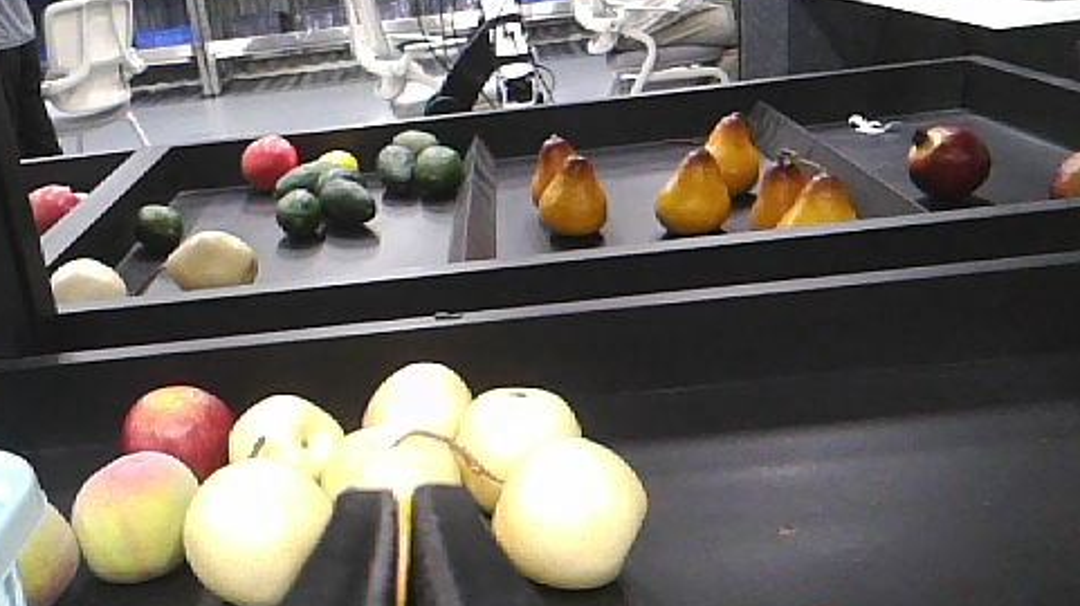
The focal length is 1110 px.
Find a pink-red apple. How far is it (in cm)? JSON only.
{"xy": [268, 158], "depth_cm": 154.3}
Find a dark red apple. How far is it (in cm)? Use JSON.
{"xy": [950, 158], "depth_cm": 114.1}
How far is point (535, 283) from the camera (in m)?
0.928
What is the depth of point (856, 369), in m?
0.828
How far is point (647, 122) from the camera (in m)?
1.582
